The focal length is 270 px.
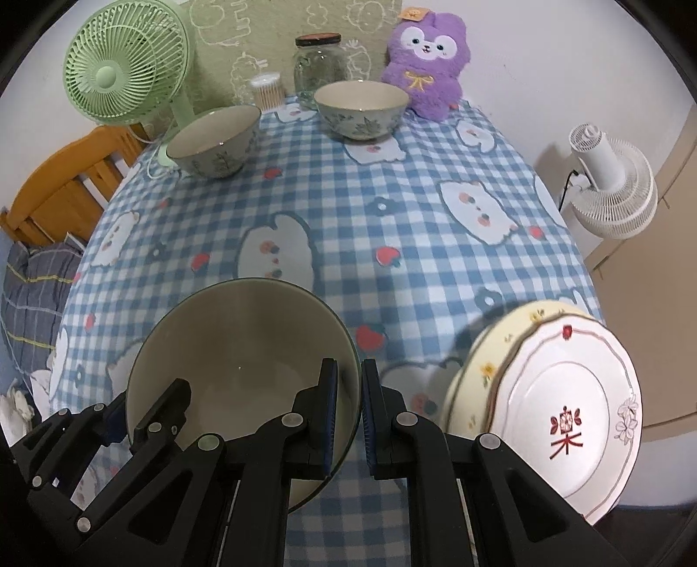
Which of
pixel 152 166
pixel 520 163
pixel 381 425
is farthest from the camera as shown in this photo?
pixel 152 166

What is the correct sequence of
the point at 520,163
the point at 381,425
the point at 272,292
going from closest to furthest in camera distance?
the point at 381,425 < the point at 272,292 < the point at 520,163

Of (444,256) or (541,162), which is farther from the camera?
(541,162)

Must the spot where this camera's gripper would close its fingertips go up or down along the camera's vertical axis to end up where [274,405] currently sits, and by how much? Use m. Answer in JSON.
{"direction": "down", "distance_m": 0.027}

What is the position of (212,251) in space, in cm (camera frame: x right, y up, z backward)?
(-13.7, 4.9, -24.8)

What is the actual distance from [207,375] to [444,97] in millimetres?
475

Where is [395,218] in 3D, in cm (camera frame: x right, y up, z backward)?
(5.0, 8.1, -25.9)

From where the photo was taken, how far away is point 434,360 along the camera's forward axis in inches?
7.72

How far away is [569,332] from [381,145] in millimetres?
312

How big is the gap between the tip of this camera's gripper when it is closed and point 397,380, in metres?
0.076

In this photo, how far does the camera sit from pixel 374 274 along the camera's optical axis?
0.231m

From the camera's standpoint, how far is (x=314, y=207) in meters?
0.268

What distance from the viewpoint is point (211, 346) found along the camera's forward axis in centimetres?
15.2

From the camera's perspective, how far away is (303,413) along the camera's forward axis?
0.084 m

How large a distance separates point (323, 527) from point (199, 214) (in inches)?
13.23

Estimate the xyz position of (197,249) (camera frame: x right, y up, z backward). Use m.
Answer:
(-0.158, 0.053, -0.250)

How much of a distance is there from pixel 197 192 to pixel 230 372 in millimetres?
261

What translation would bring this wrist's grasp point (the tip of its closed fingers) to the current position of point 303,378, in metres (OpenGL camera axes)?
(-0.026, -0.009, -0.020)

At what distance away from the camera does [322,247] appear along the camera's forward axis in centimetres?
24.5

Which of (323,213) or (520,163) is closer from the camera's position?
(323,213)

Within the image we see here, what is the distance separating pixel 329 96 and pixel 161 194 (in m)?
0.276

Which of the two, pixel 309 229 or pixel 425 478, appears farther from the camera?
pixel 309 229

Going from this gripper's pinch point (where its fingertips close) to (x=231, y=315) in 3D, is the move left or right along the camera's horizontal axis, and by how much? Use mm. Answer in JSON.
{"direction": "left", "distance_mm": 70}

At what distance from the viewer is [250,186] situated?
0.289 m

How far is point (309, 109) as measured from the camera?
1.242 ft

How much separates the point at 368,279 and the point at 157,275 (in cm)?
22.4

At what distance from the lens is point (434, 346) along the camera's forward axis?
201 millimetres
